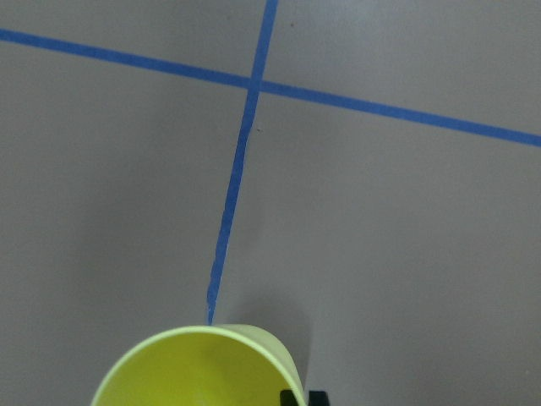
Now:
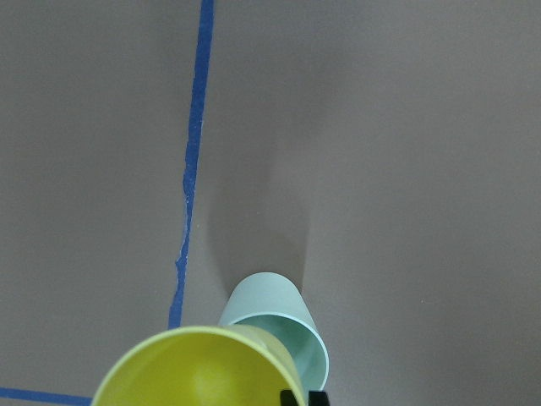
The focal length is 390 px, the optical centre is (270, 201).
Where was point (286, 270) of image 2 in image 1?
hidden
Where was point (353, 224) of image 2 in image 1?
[350, 337]
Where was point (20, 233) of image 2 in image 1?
[62, 332]
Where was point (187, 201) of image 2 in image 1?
[209, 311]
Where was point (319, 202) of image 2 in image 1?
[321, 317]
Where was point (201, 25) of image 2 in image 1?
[233, 173]
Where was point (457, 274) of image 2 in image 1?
[440, 385]
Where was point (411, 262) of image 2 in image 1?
[399, 373]
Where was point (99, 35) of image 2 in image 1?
[152, 176]
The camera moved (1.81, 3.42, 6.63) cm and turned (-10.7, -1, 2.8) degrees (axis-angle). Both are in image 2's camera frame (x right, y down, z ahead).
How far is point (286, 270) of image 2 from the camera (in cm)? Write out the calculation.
In image 1: hidden, so can't triangulate
Estimated depth ≈ 31.5 cm
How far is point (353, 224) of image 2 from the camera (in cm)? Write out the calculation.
In image 1: (350, 337)
Lens distortion: small
Corrected for the turn = (350, 337) rotated by (10.7, 1, -2.8) degrees = (358, 256)
Disparity in y = 256 − 224 = 32 px
Pixels from centre = 256 − 201 = 55 px
Depth = (focal length × move down − pixels from centre × move ahead) / disparity = (390 × 3.42 − 55 × 6.63) / 32 = (1333.8 − 364.65) / 32 = 969.15 / 32 = 30.3 cm
